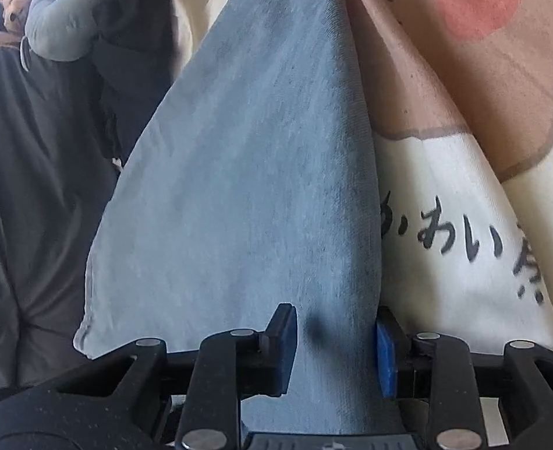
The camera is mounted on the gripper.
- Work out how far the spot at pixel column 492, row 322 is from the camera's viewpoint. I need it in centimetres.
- It's 11.7 cm away.
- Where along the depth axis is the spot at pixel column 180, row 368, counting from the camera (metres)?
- I'd estimate 0.088 m.
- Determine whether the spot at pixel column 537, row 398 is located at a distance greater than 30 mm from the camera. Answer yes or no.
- yes
